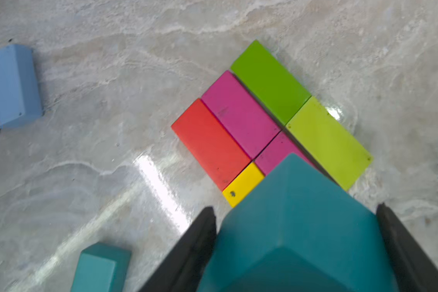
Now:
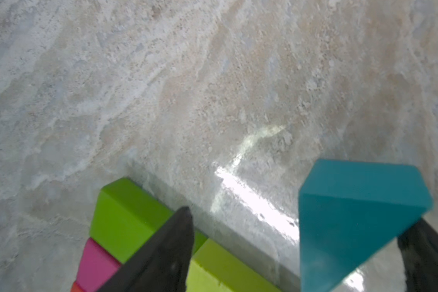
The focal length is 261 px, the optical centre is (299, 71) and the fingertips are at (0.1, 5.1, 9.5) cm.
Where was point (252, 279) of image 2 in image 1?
[337, 127]
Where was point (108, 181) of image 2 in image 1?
[243, 45]
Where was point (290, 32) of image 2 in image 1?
out of view
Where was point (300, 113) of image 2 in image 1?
[396, 40]
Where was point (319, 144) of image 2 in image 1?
[402, 59]
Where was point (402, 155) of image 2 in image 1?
out of view
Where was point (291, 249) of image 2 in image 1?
[367, 115]
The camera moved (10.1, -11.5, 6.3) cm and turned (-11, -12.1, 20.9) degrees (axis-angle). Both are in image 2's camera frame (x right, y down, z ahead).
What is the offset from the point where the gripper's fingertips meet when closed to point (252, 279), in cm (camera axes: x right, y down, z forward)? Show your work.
In image 1: (337, 127)
Lens distortion: small
With the camera's turn undone = (337, 127) rotated by (11, 12.1, -20.9) degrees = (403, 51)
Disparity in y = 51 - 279 = -228 px
Pixels from centre = 51 - 71 = -20 px
Depth = (focal length × move down - pixels from centre × move ahead) / disparity = (261 × (-11.5) - (-20) × 6.3) / (-228) = (-3001.5 - (-126)) / (-228) = -2875.5 / (-228) = 12.6 cm
Right of the camera ≈ -2.2 cm
Down from the camera ≈ 9.4 cm
Offset = (right, down, depth) - fingertips = (-2.2, 9.4, 12.6) - (0.1, 5.1, 9.5) = (-2.3, 4.3, 3.1) cm
Would closing now pinch that exact spot? no
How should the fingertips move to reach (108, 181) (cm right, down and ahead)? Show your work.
In image 1: (243, 45)
Lens distortion: small
With the camera's turn undone = (243, 45) rotated by (11, 12.1, -20.9) degrees = (282, 7)
Disparity in x = 282 - 108 = 174 px
Pixels from centre = 282 - 299 = -17 px
Depth = (focal length × move right - pixels from centre × move ahead) / disparity = (261 × 10.1 - (-17) × 6.3) / 174 = (2636.1 - (-107.1)) / 174 = 2743.2 / 174 = 15.8 cm
Right of the camera ≈ -11.5 cm
Down from the camera ≈ 6.2 cm
Offset = (right, down, depth) - fingertips = (-11.5, 6.2, 15.8) - (0.1, 5.1, 9.5) = (-11.6, 1.1, 6.3) cm
Would closing now pinch that exact spot? no
